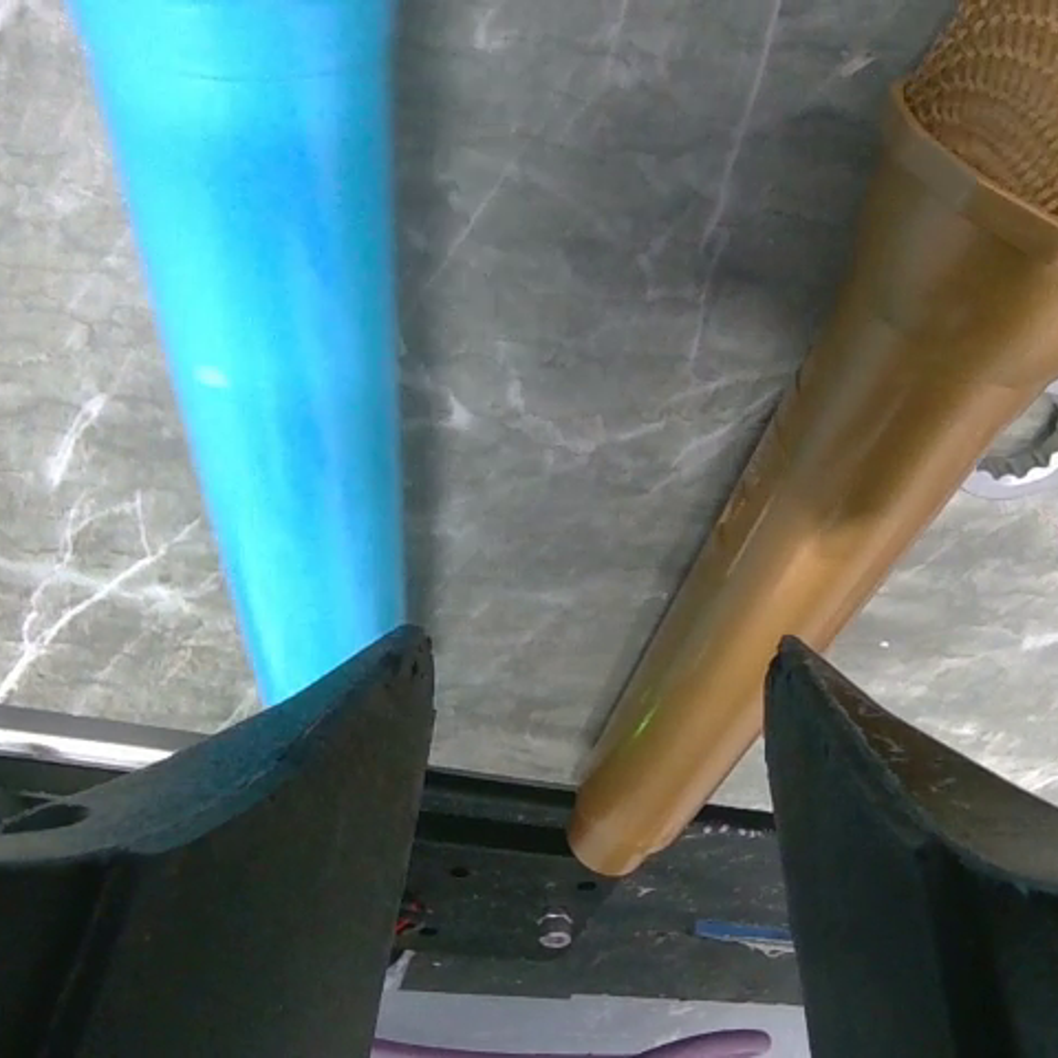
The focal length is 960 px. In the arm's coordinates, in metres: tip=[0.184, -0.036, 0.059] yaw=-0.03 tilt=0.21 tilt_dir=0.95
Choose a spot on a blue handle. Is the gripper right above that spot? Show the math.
Blue handle: at (241, 87)
Spot straight below the gripper: (577, 441)
Gap right in the picture ~ -0.040 m
Gap up in the picture ~ 0.077 m
Picture right, in the arm's axes = (cos(yaw), sin(yaw)) = (cos(-0.03), sin(-0.03)) = (1.000, -0.030)
Picture up, in the arm's axes = (-sin(yaw), cos(yaw)) = (0.030, 1.000)
Move = gap right * picture right + gap up * picture up = -0.040 * (1.000, -0.030) + 0.077 * (0.030, 1.000) = (-0.038, 0.078) m
Target = tip + move = (0.184, -0.036) + (-0.038, 0.078) = (0.146, 0.042) m
Distance to move = sqrt((-0.038)**2 + 0.078**2) = 0.087 m
Lined up (within 0.02 m)? 0.087 >= 0.02, so no
